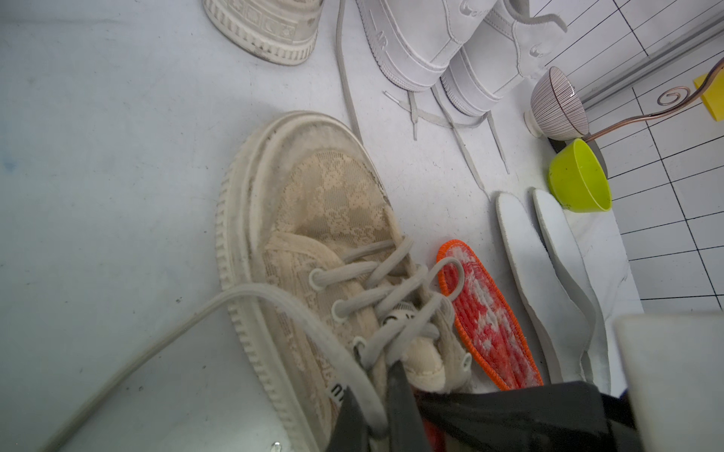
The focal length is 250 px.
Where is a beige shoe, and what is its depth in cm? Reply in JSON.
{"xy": [338, 232], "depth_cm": 13.8}
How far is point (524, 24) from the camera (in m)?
0.24
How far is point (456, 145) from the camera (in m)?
0.30
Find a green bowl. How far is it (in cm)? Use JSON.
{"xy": [579, 187], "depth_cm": 35.9}
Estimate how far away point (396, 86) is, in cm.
26.5
